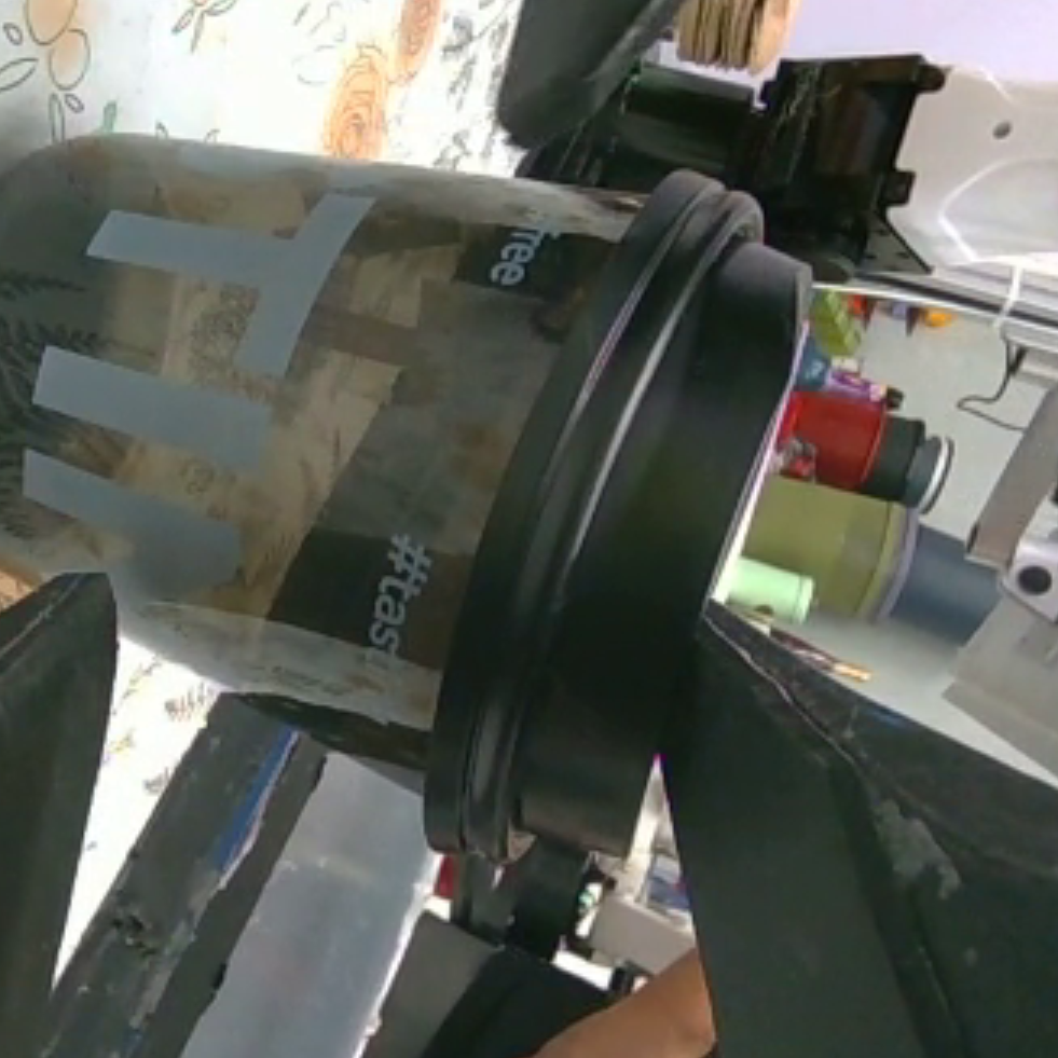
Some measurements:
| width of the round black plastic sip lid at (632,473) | 0.023 m |
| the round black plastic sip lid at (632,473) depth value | 0.127 m |
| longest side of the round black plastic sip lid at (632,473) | 0.077 m |
